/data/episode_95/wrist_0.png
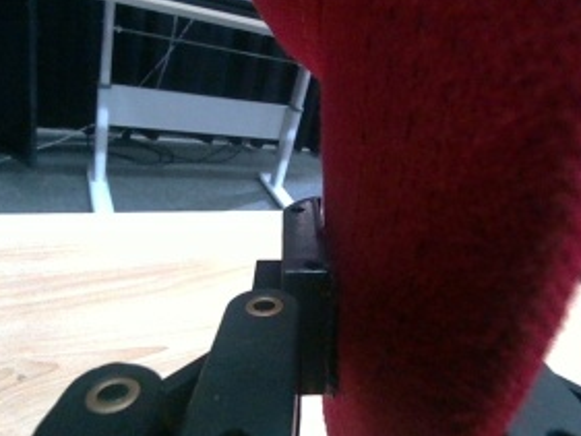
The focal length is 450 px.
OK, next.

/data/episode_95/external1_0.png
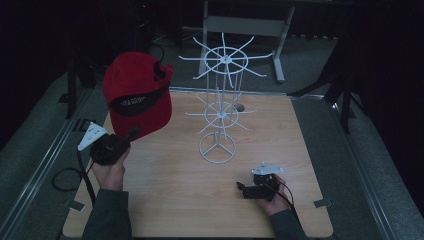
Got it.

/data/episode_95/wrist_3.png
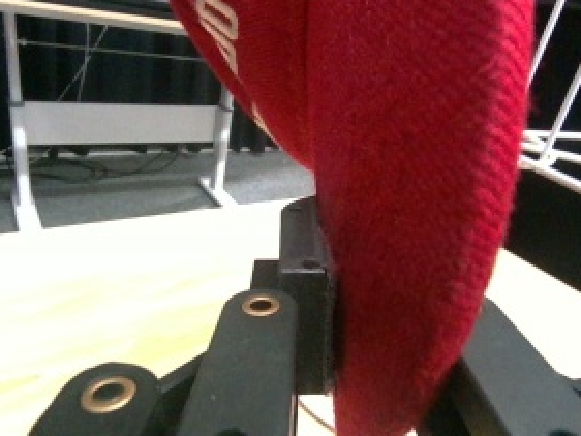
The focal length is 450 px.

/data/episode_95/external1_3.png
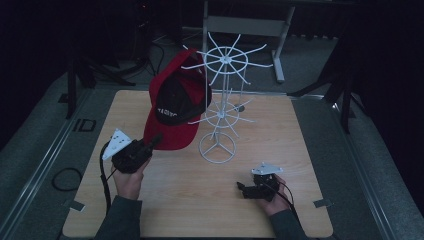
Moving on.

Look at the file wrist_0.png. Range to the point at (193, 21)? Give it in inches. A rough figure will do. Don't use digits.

sixty-seven inches

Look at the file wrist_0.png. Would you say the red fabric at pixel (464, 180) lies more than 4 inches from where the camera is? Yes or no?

no

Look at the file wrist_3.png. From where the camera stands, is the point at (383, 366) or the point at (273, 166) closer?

the point at (383, 366)

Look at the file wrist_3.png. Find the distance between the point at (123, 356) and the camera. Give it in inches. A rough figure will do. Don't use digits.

thirteen inches

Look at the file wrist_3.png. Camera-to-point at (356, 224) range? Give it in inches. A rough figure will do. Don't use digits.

three inches

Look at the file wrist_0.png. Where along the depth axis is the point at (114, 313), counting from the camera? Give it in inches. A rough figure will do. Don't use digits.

fourteen inches

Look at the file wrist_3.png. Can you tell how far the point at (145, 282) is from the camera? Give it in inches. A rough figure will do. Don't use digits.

sixteen inches

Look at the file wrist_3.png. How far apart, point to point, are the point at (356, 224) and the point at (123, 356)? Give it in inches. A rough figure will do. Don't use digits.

twelve inches

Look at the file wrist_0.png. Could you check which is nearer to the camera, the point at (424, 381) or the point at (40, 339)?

the point at (424, 381)

